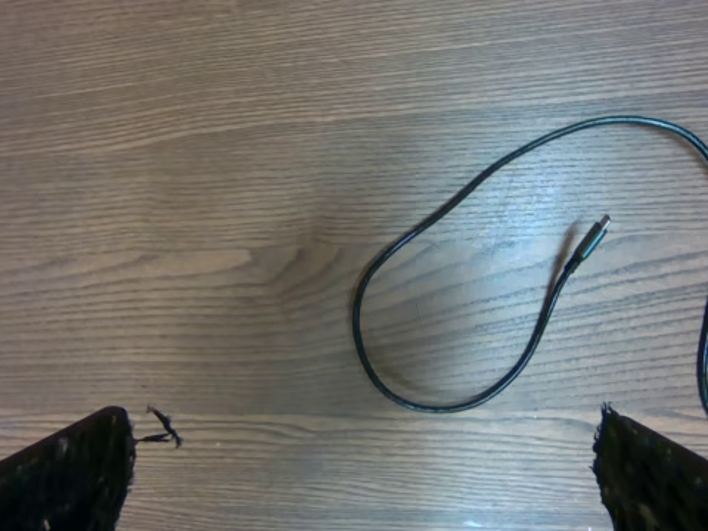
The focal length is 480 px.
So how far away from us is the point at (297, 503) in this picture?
I'd estimate 36 centimetres.
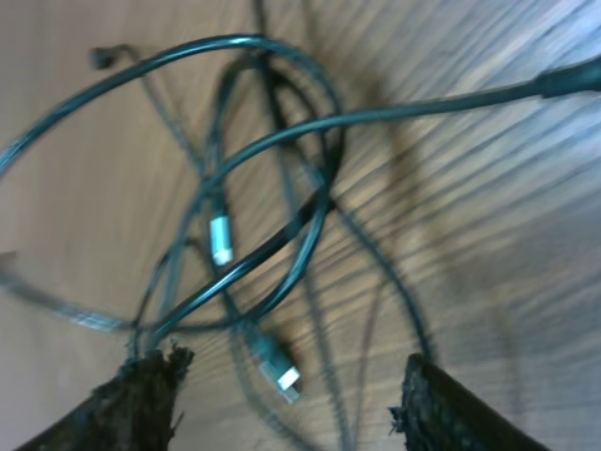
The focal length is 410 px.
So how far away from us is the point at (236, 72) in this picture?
I'd estimate 22 centimetres.
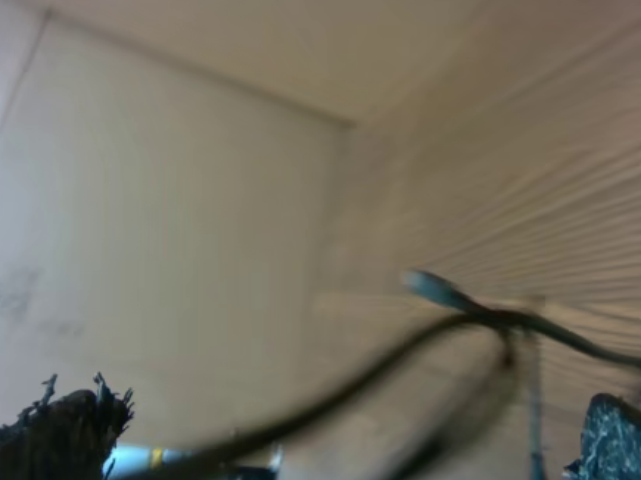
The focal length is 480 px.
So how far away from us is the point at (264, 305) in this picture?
I'd estimate 104 centimetres.
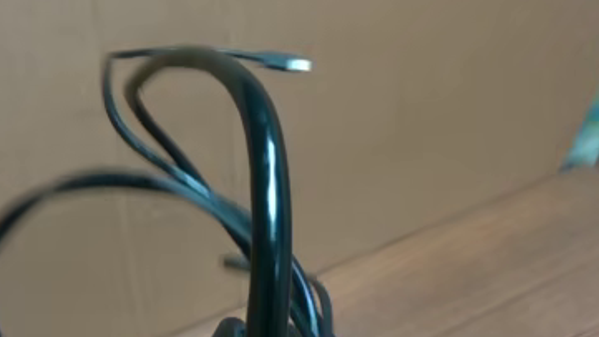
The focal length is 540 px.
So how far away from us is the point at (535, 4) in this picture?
I'd estimate 74 centimetres.
